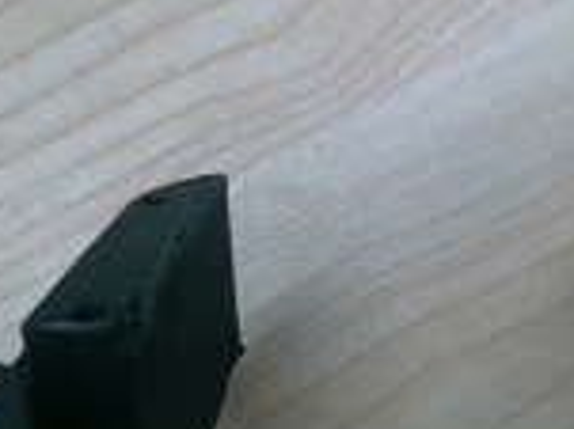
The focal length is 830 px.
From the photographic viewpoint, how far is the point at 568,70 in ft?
0.413

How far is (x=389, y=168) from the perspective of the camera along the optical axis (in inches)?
4.85

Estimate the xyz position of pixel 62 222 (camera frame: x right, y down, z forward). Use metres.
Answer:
(-0.032, 0.001, 0.126)

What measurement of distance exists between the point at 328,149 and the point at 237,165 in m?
0.014

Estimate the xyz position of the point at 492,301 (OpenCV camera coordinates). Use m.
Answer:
(0.029, 0.012, 0.113)

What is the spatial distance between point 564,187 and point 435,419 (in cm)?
4.0

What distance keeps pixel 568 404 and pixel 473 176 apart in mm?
36

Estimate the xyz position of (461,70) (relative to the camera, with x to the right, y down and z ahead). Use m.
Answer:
(0.028, -0.023, 0.128)

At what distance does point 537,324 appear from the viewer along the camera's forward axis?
4.37 inches

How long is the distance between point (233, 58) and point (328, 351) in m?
0.050

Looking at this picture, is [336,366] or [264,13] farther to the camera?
[264,13]

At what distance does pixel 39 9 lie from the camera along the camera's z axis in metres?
0.142

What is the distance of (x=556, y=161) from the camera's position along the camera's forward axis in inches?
4.73

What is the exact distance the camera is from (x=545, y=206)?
4.63 inches

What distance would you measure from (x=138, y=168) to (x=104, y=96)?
1.4 centimetres

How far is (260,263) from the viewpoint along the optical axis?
4.72 inches

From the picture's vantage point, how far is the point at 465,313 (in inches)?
4.45

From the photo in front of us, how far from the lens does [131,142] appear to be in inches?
5.13

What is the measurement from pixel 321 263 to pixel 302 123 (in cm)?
2.3
